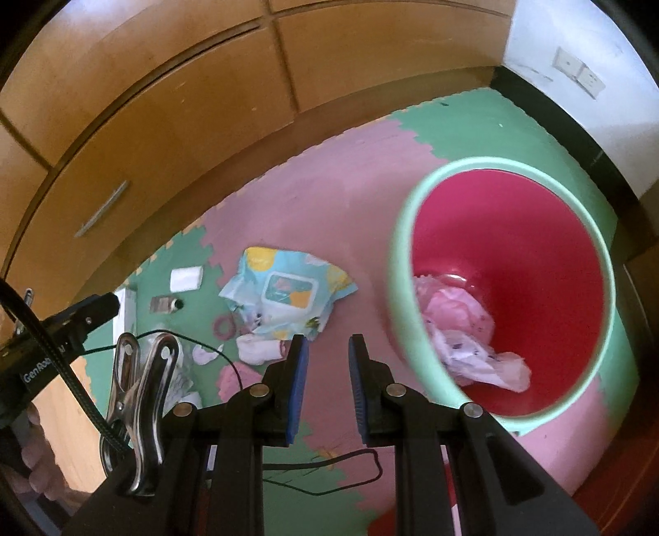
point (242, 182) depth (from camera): 52.0 centimetres
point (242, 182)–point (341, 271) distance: 31.9 centimetres
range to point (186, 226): 51.5 centimetres
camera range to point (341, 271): 39.8 centimetres
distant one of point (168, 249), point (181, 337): point (168, 249)
